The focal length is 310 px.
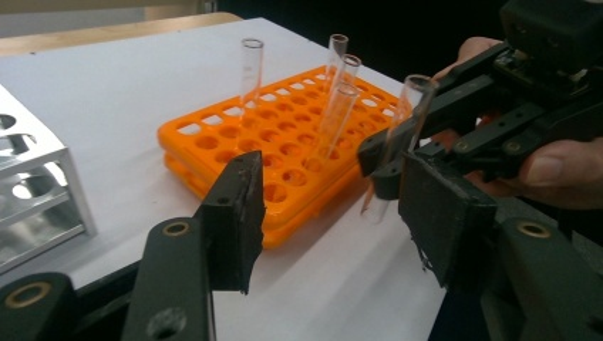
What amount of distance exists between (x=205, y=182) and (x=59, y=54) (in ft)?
1.02

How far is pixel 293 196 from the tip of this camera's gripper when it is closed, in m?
0.09

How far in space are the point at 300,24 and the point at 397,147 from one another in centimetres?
128.1

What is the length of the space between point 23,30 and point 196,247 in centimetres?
223.8

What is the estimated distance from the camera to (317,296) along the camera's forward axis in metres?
0.21

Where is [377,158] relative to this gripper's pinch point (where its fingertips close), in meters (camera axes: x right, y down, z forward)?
(0.033, -0.014, 0.060)

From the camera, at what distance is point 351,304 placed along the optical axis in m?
0.21

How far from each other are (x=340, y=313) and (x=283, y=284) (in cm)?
4.2

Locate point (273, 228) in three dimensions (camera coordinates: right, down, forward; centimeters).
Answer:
(-1.7, 3.6, 19.4)

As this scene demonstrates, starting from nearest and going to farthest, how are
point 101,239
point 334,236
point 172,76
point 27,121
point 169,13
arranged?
point 27,121 < point 101,239 < point 334,236 < point 172,76 < point 169,13

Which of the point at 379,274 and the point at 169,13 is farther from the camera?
the point at 169,13

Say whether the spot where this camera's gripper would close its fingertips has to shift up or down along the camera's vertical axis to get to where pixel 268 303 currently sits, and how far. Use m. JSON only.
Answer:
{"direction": "down", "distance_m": 0.078}

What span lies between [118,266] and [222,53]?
1.172 feet

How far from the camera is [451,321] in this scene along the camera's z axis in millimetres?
213

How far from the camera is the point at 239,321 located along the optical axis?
7.34 inches

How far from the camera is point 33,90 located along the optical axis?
0.31 meters

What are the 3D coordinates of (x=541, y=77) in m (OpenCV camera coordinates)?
(0.128, -0.050, 0.163)

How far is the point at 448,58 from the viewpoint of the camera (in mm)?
964

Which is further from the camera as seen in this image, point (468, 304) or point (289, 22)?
point (289, 22)

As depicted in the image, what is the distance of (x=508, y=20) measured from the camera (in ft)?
0.55

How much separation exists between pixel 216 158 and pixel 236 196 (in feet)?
0.49

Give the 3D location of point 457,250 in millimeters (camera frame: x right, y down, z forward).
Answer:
(38, 20, 75)

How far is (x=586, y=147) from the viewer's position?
0.469 ft

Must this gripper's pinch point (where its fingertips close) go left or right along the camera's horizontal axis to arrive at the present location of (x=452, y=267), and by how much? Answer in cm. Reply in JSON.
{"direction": "right", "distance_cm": 2.8}

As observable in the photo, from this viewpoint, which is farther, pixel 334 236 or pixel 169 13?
pixel 169 13

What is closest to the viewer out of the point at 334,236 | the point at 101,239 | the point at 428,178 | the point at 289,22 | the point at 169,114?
the point at 428,178

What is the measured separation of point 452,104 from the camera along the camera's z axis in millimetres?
185
